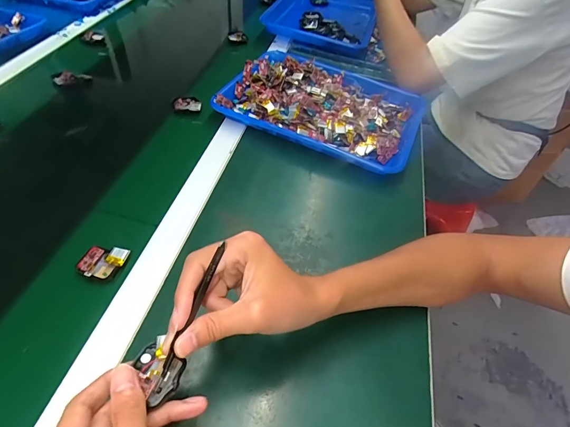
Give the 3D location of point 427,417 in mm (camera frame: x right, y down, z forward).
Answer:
(133, 190, 330)

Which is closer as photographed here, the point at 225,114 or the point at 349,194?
the point at 349,194

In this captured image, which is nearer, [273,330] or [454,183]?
[273,330]

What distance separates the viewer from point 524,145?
81.7 centimetres

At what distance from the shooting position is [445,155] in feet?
2.832

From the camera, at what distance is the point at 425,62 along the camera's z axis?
71.3 cm

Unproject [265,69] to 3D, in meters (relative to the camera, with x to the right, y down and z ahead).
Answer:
(-0.037, -0.275, 0.675)

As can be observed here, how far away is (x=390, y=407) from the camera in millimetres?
333

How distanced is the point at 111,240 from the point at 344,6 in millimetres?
910

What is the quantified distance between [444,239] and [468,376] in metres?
0.881

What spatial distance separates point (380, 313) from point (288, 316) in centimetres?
14.8

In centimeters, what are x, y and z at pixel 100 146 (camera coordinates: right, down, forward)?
(-105.5, -38.5, 202.2)

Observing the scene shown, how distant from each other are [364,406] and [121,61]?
2.535 m

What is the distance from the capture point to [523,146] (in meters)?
0.817

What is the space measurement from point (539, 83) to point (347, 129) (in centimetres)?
45.2

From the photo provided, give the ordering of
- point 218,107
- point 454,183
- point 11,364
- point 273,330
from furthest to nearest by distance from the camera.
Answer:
point 454,183 > point 218,107 > point 11,364 > point 273,330

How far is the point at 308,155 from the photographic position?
0.579 m

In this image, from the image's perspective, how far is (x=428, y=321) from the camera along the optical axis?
1.290ft

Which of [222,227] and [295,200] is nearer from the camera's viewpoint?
[222,227]

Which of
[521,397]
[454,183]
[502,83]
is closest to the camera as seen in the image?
[502,83]

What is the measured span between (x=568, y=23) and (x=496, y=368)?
933 mm

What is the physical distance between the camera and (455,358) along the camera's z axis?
108.6cm

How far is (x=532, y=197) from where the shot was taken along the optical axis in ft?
4.955
